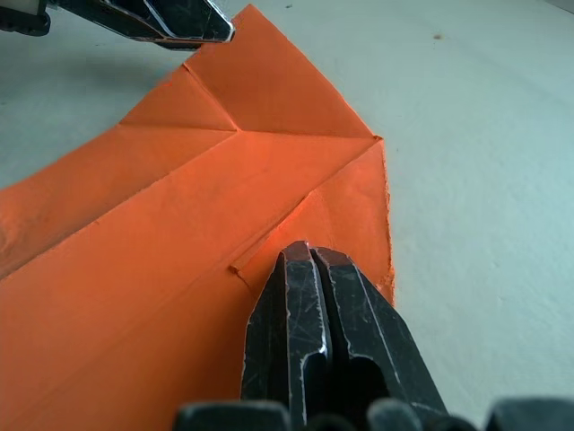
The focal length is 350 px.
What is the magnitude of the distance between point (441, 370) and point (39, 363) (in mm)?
104

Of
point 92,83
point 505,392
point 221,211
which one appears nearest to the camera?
point 505,392

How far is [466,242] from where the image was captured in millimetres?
113

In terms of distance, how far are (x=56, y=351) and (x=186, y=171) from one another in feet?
0.220

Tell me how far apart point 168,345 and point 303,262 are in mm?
43

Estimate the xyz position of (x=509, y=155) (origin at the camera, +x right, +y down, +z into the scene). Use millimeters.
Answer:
(83, -21, 130)

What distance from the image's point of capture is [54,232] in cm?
11.2

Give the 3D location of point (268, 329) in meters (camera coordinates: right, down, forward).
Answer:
(-0.004, 0.022, 0.065)

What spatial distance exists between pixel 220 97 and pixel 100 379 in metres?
0.109

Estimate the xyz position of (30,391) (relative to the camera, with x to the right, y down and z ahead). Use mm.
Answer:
(-64, 44, 85)

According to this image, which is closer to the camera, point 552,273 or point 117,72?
point 552,273

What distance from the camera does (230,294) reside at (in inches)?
3.92

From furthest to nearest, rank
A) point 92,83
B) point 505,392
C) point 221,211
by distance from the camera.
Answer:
1. point 92,83
2. point 221,211
3. point 505,392

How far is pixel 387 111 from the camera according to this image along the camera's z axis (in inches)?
5.62

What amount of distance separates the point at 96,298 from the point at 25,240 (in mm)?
35

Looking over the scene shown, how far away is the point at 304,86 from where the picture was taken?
142 millimetres

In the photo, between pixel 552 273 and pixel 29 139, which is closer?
pixel 552 273

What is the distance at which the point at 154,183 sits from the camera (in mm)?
122

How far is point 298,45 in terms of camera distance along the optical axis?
0.159 meters

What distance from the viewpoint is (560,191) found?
117 mm

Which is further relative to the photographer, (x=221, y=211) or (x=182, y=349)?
(x=221, y=211)

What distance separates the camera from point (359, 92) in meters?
0.147

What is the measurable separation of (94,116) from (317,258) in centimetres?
11.6
